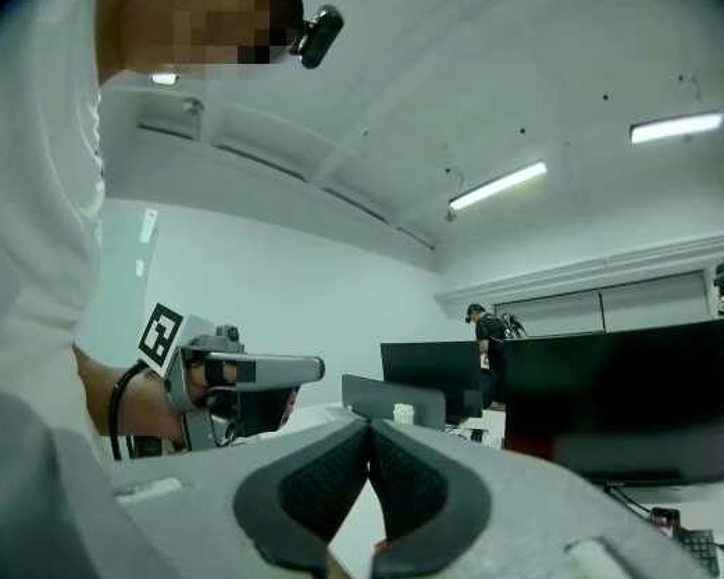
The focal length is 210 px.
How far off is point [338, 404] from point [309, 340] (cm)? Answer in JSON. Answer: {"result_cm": 89.2}
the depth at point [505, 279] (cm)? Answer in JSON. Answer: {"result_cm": 293.0}
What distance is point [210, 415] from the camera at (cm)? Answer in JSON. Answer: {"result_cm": 16.1}
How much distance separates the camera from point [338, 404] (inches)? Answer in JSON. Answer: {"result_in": 57.8}
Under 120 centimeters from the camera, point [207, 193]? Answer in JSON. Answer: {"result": false}
